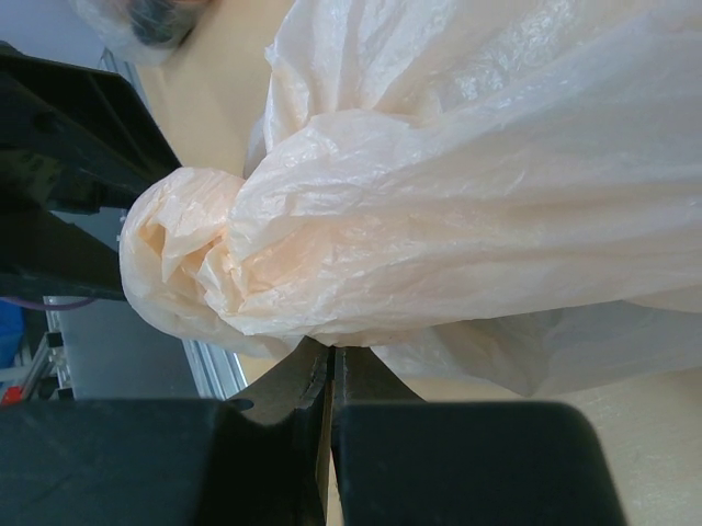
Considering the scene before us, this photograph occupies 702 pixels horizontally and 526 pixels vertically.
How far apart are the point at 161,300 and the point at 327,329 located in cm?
5.8

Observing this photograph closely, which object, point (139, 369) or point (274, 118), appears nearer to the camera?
point (274, 118)

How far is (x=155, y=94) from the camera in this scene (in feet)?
1.860

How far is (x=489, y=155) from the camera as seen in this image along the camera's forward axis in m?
0.078

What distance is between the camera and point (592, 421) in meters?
0.225

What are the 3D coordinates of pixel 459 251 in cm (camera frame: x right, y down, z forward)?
(2.1, -0.3, 8.8)

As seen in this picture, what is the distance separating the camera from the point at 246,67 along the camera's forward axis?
0.431m

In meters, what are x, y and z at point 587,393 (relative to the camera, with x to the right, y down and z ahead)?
(0.123, 0.067, 0.227)

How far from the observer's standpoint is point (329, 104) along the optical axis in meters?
0.104

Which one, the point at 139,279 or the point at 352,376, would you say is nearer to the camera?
the point at 352,376

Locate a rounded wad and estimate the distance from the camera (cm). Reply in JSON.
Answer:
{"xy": [187, 258], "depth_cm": 12.3}

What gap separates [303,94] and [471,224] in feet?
0.172

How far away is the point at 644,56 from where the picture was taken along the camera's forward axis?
6.9cm

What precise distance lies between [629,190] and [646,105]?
0.048 feet

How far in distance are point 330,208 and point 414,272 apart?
0.022 meters

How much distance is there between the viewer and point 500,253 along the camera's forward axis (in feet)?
0.287

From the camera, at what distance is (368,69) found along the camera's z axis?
0.099 metres

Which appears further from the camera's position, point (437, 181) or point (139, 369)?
point (139, 369)
